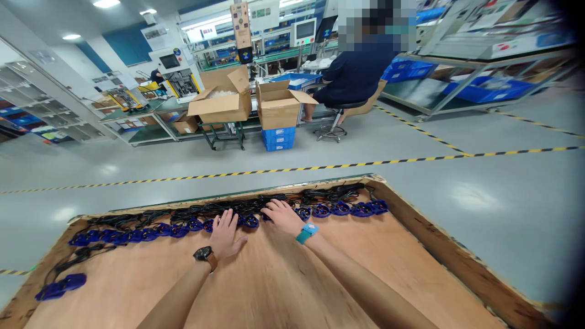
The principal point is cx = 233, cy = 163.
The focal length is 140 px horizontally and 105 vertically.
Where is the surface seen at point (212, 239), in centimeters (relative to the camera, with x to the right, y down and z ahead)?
(-6.5, 30.8, 44.3)

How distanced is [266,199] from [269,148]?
157.0 centimetres

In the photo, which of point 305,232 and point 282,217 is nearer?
point 305,232

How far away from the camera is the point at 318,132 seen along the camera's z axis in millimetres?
2084

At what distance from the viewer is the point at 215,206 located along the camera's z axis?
550 mm

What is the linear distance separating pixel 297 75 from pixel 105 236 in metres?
2.742

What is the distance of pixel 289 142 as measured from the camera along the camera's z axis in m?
1.865

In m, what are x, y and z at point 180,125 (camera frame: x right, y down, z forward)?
(-0.883, -0.849, 2.391)

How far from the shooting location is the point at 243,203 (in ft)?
1.821

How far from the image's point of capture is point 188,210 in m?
0.607

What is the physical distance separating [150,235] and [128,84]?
254.2 centimetres

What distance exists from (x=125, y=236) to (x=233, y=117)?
151.8cm

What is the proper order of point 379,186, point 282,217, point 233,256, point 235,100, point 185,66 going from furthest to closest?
point 185,66
point 235,100
point 379,186
point 233,256
point 282,217

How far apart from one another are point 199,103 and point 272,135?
3.017 ft

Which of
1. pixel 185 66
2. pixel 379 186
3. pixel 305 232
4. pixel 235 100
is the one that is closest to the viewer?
pixel 305 232

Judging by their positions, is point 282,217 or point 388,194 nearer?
point 282,217

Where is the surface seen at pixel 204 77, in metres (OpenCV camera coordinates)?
(-0.336, -1.314, 1.643)

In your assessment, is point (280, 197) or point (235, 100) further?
point (235, 100)

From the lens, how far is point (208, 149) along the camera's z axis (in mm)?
2270

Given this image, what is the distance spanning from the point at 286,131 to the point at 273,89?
2.089ft

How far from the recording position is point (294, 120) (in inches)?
59.43

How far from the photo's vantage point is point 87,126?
3110mm

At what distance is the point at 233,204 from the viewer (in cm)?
55.5
